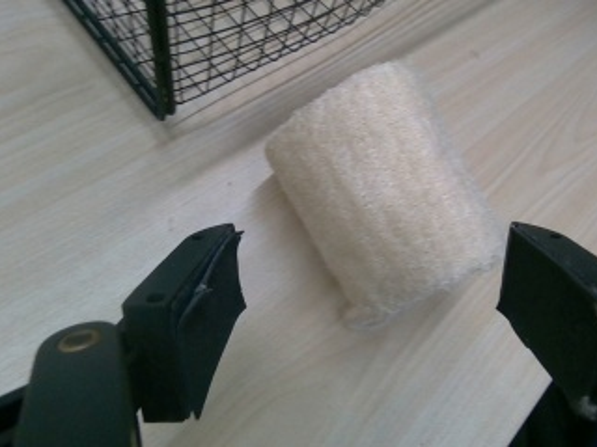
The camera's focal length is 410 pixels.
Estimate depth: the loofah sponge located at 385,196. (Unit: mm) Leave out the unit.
126
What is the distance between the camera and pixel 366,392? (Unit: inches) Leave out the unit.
6.4
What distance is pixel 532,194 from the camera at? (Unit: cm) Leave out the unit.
21.5
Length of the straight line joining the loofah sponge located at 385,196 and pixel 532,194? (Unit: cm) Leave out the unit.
13.6
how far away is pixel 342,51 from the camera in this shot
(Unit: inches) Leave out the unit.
8.5
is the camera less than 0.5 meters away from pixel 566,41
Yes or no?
yes
